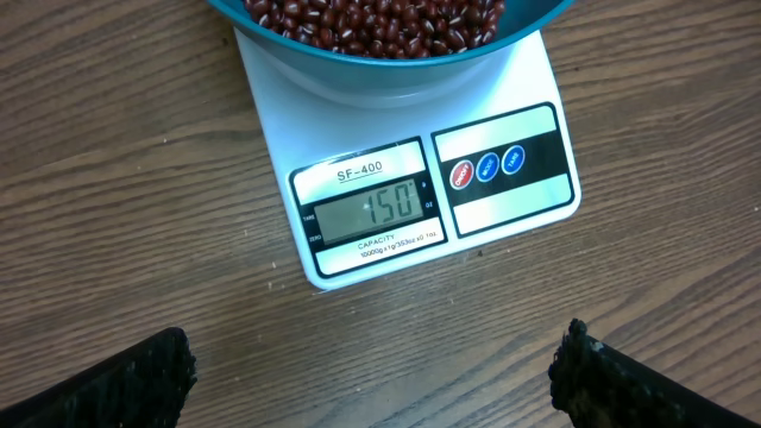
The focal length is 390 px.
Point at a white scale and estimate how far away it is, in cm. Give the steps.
Position in the image: (426, 172)
Edges: (273, 164), (556, 85)
Span in the image = sqrt((556 - 273)**2 + (164 - 85)**2) = 294 px
Physical span ~ 15.2 cm
Depth = focal length * physical span / span in the image = 390 * 15.2 / 294 = 20.2 cm
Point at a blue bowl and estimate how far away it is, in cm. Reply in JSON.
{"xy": [434, 67], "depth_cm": 11.7}
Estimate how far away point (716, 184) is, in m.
0.231
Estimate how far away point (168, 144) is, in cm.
20.4
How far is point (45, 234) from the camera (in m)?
0.197
